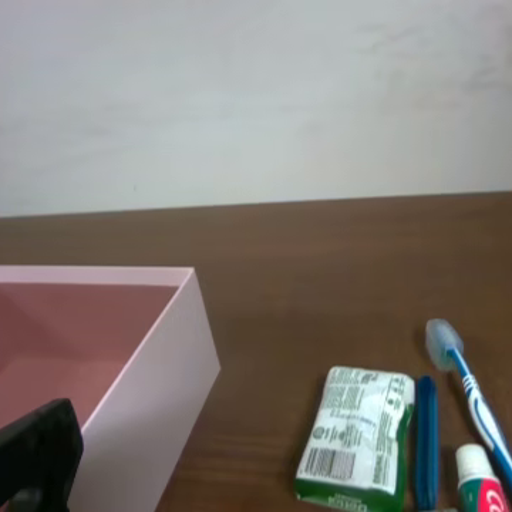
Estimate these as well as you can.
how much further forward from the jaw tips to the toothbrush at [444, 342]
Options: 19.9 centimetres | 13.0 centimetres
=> 19.9 centimetres
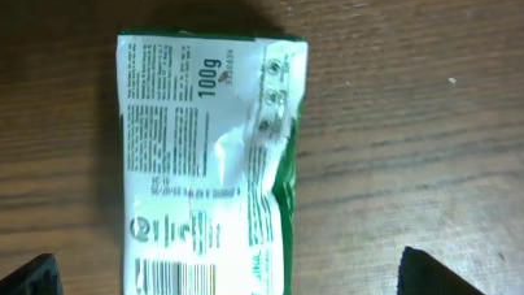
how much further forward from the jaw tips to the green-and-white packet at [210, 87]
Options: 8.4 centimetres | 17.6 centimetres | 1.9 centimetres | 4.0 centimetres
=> 4.0 centimetres
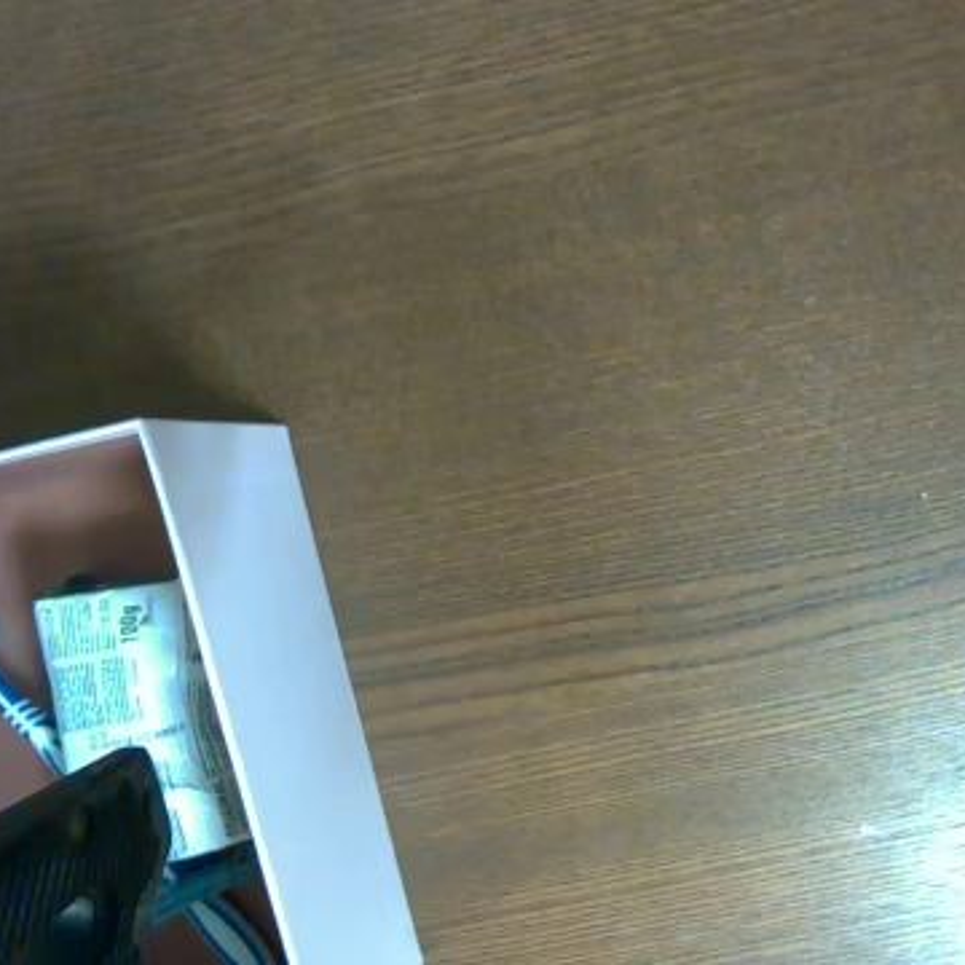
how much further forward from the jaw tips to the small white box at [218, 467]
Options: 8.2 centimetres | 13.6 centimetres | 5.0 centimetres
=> 13.6 centimetres
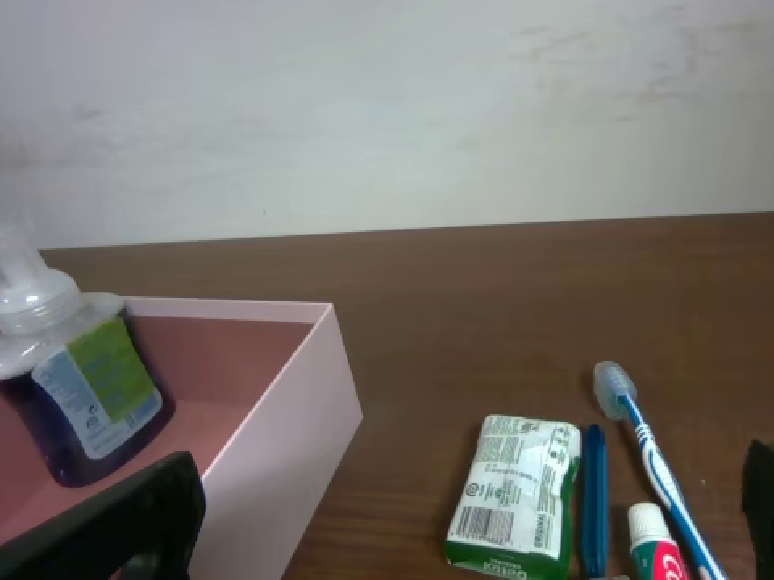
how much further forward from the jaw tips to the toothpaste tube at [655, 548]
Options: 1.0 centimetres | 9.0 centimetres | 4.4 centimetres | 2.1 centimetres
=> 9.0 centimetres
